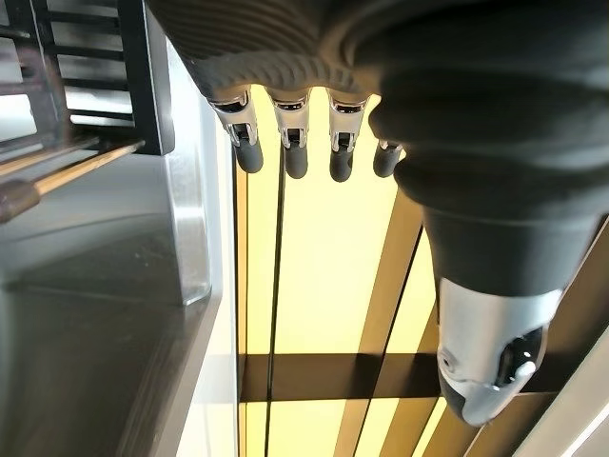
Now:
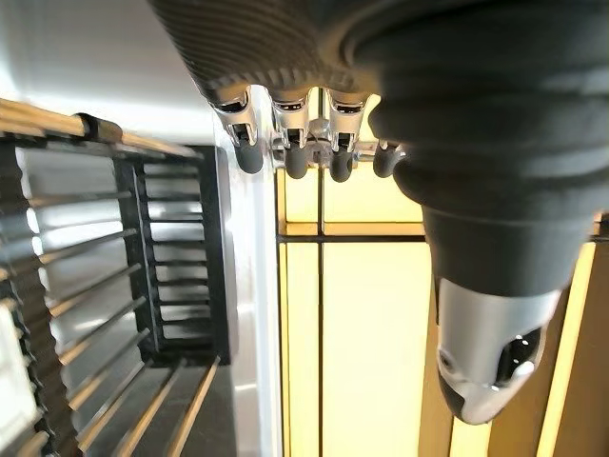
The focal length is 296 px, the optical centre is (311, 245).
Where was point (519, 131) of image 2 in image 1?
on the gripper
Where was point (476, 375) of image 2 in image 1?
on the gripper
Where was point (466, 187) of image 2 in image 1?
on the gripper
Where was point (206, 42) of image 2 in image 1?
on the gripper
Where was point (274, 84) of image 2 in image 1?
on the gripper
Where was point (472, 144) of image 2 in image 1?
on the gripper
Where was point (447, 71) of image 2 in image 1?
on the gripper
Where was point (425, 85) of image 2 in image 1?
on the gripper
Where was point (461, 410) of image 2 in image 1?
on the gripper
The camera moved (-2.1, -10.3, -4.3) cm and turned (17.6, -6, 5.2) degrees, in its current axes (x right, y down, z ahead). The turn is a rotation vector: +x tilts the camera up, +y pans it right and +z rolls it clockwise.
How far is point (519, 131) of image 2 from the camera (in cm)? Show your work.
Match in image 1: it moves with the camera, so can't triangulate
Estimated depth ≈ 4.8 cm
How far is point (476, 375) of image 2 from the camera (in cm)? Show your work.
Match in image 1: it moves with the camera, so can't triangulate
Estimated depth ≈ 7.5 cm
